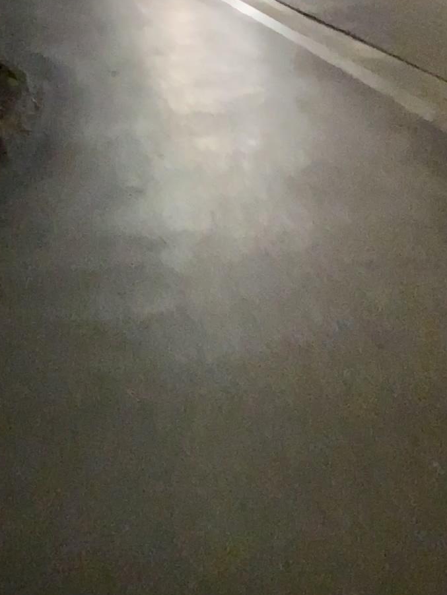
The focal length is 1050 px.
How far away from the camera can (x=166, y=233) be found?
400 cm

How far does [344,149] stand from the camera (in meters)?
4.81

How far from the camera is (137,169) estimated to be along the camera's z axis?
15.7ft

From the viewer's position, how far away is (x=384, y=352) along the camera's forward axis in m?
3.02

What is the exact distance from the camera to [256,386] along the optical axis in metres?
2.88

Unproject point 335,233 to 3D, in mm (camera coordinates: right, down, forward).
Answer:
(404, -233, 3877)

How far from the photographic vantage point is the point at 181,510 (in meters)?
2.38

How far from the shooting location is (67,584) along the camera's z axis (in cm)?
216

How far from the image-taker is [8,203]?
14.8 ft

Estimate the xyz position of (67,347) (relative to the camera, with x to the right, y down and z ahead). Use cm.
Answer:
(-47, 15, 317)

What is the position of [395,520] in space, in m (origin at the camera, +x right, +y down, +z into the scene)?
(0.36, 0.48, 2.31)

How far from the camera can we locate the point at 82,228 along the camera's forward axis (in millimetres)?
4142
